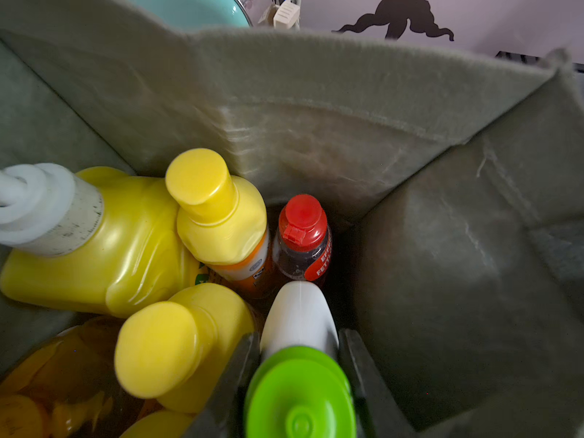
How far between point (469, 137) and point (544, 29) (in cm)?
64.1

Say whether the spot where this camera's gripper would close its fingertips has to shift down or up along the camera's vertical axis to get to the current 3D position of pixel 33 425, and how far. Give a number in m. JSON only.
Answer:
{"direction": "down", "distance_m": 0.032}

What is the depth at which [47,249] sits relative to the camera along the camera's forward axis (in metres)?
0.11

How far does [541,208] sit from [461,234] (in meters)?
0.03

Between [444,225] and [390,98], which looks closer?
[390,98]

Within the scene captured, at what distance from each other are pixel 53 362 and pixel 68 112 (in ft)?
0.38

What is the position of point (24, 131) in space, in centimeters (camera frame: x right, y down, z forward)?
(-11.8, -3.6, 10.7)

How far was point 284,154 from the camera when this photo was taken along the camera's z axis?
0.13 m

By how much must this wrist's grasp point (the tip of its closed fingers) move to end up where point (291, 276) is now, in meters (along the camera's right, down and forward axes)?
(-0.002, -0.009, 0.079)

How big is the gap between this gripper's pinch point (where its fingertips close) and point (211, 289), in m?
0.06

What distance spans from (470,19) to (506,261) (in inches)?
23.60

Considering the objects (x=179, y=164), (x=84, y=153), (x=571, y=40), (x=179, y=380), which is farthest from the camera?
(x=571, y=40)

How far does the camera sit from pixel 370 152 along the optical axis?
11.4cm

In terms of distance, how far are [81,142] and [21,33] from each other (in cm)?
5.4

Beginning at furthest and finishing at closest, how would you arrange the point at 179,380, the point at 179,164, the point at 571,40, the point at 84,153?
the point at 571,40
the point at 84,153
the point at 179,164
the point at 179,380

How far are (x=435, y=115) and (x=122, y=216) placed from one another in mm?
143

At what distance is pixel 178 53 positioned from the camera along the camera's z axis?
0.259 ft

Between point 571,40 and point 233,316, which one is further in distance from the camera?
point 571,40

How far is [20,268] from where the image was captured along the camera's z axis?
11.3cm

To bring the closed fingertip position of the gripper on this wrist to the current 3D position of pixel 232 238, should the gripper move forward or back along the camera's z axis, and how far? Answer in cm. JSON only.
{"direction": "forward", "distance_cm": 3.5}

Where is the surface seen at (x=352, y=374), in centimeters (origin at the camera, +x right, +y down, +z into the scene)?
(1.8, 4.4, 7.6)

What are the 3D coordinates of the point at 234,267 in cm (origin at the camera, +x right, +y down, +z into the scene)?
(-3.4, 2.6, 14.6)

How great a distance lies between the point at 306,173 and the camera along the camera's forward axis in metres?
0.14

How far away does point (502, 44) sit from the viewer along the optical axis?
48.9 cm

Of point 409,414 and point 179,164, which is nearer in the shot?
point 179,164

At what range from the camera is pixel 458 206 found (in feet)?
0.34

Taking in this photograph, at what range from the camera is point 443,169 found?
109 millimetres
